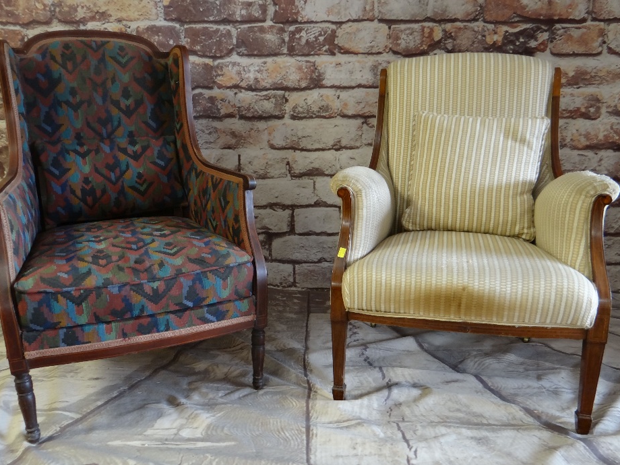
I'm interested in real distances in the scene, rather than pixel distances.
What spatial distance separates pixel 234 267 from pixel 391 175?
2.29ft

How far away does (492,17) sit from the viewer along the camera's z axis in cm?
189

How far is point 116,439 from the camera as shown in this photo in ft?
4.07

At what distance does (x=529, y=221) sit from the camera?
60.6 inches

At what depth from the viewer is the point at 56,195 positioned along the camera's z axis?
63.0 inches

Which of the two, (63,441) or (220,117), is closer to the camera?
(63,441)

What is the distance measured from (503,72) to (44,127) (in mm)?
1495

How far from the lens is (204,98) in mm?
1999

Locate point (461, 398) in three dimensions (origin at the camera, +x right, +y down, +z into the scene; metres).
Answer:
(0.42, 0.46, 1.41)

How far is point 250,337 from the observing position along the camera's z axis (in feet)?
5.97

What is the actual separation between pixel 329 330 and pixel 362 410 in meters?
0.51

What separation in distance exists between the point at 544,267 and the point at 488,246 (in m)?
0.20

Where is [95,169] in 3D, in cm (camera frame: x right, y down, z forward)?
(-69, -20, 164)

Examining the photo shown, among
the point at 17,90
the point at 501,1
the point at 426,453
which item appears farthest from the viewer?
the point at 501,1

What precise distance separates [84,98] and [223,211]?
65 cm

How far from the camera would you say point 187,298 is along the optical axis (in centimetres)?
127

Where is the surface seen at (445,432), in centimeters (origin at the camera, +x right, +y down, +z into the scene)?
(33, 49, 127)

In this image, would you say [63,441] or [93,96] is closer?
[63,441]

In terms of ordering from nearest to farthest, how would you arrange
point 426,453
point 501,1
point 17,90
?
point 426,453 < point 17,90 < point 501,1

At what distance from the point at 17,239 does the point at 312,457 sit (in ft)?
2.86

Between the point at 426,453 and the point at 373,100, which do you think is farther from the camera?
the point at 373,100

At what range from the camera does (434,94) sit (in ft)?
5.64

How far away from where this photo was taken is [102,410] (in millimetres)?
1356
